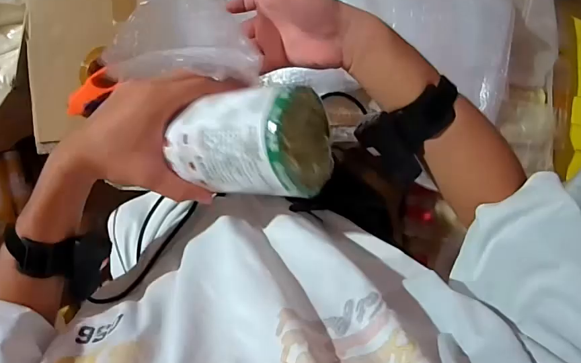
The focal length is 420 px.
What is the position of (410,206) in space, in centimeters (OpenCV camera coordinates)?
(39.2, 7.2, 131.2)

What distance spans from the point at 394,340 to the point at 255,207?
24.1 cm

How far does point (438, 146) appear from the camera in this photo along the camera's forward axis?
0.37 metres

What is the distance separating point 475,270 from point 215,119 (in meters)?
0.27

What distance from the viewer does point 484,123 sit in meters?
0.36

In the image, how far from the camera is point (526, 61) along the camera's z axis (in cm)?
80.0

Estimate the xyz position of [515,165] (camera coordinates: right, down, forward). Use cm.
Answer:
(22.1, -2.0, 36.0)

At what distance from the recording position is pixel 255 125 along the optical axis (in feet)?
0.94

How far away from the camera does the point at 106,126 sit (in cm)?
31.8

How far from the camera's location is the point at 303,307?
0.953 ft

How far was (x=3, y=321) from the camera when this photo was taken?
0.907 ft

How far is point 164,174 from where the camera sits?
340mm

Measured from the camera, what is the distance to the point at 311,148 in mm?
320

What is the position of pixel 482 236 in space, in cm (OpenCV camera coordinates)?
(18.5, 4.6, 36.3)
